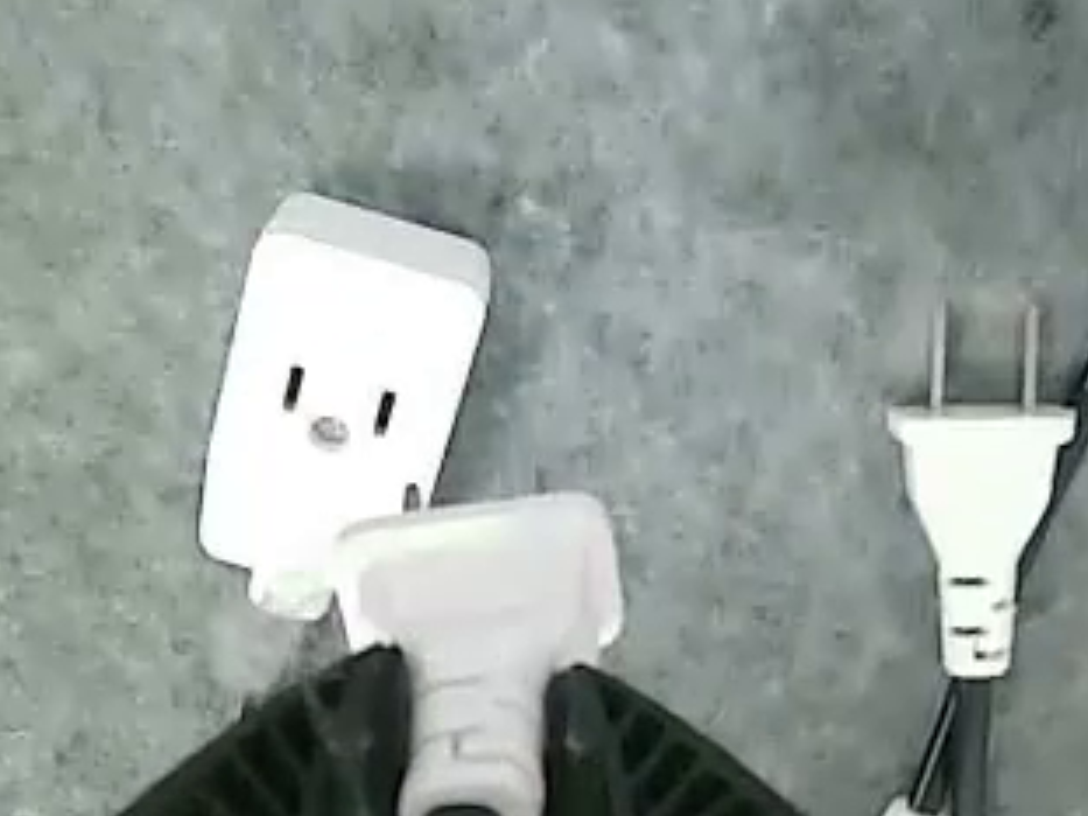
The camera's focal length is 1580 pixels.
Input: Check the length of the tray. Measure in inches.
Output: Not in the image.
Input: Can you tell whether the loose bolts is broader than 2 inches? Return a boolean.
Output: No loose bolts visible.
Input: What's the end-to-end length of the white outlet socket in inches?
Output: 2.3
